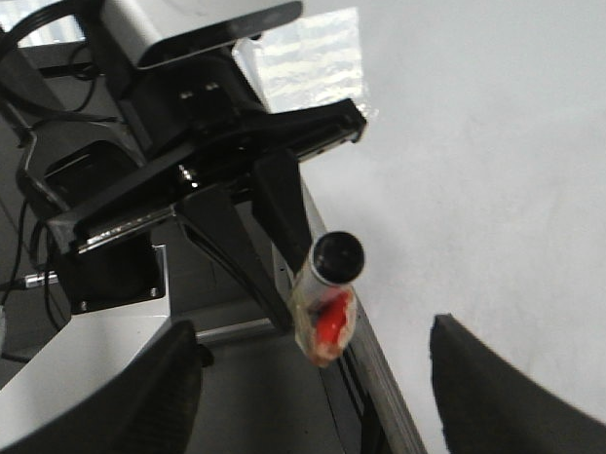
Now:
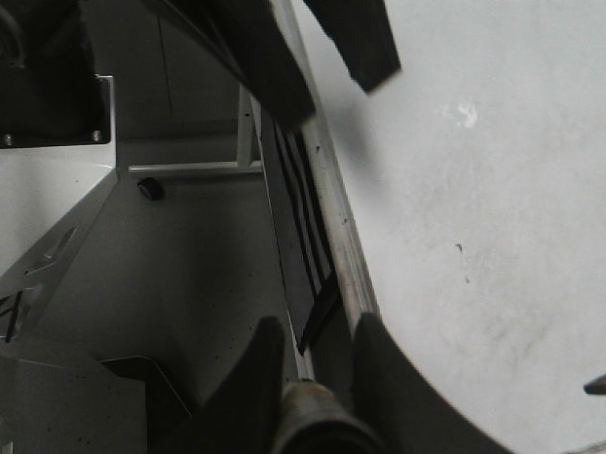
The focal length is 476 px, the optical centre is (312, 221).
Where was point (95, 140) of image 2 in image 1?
[153, 296]
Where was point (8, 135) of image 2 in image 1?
[83, 302]
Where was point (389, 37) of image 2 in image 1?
moved
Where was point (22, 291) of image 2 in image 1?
hidden
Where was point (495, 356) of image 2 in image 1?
hidden
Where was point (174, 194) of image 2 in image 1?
[223, 357]
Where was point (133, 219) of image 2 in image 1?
hidden
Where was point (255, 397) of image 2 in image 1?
on the gripper
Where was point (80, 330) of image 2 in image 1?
out of view
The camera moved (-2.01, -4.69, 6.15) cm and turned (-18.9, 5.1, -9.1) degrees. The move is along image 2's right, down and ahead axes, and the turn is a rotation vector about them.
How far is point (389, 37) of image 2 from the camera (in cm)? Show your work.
Same point in image 1: it moved, so can't triangulate
Depth by eye ≈ 17.4 cm
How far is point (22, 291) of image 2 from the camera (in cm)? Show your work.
Same point in image 1: hidden, so can't triangulate
Depth by eye ≈ 48.4 cm
